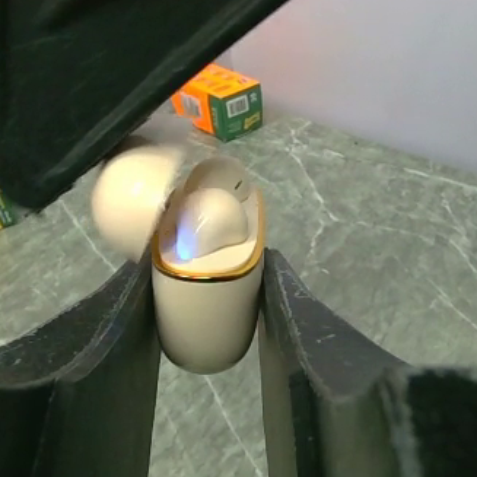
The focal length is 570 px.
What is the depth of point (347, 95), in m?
0.834
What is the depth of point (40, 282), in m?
0.577
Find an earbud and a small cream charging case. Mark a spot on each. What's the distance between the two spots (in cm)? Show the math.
Earbud: pixel (212, 218), depth ≈ 11.9 cm
Small cream charging case: pixel (204, 293), depth ≈ 11.2 cm
Gap in the image plane ≈ 1.5 cm
Depth gap = 11.9 - 11.2 = 0.7 cm
Straight-line distance = √(gap in the image plane² + depth gap²) = √(1.5² + 0.7²) = 1.7 cm
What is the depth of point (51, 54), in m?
0.100
